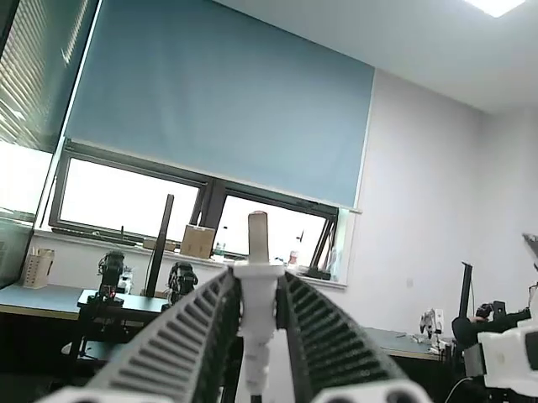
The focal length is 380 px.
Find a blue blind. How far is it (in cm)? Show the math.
Location: (218, 117)
Endpoints: (87, 58), (366, 125)
Span in the image = √((366 - 87)² + (125 - 58)²) = 287 px
Actual span ≈ 170.7 cm
Distance from the camera = focal length · actual span / span in the image = 380 · 170.7 / 287 = 226.0 cm
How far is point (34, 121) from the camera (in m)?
1.55
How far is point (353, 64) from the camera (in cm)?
253.9
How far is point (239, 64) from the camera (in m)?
2.24
